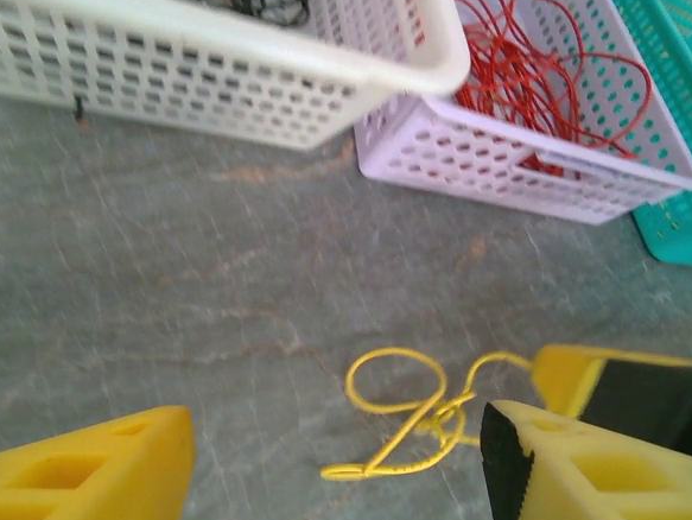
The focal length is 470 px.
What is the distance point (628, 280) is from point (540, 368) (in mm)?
227

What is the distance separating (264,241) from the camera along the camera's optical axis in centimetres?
25.4

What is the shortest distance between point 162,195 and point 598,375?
219mm

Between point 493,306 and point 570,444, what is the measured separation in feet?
0.815

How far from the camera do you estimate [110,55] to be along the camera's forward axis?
188 millimetres

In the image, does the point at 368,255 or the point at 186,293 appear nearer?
the point at 186,293

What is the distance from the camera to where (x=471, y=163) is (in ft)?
0.966

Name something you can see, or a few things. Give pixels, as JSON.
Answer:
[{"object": "cable", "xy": [401, 425]}]

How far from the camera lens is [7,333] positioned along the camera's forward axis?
182 millimetres

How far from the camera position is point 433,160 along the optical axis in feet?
0.946

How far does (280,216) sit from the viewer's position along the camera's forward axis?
265mm

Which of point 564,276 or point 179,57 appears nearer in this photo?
point 179,57

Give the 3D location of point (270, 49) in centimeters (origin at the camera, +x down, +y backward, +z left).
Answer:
(-7.6, -16.7, 2.8)

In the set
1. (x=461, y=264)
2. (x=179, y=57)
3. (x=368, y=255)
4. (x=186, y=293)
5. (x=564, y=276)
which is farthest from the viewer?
(x=564, y=276)

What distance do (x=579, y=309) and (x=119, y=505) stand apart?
354mm

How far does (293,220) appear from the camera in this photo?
0.881 feet

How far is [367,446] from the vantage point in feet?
0.764

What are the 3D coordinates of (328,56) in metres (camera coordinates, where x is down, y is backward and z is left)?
(-0.078, -0.177, 0.007)
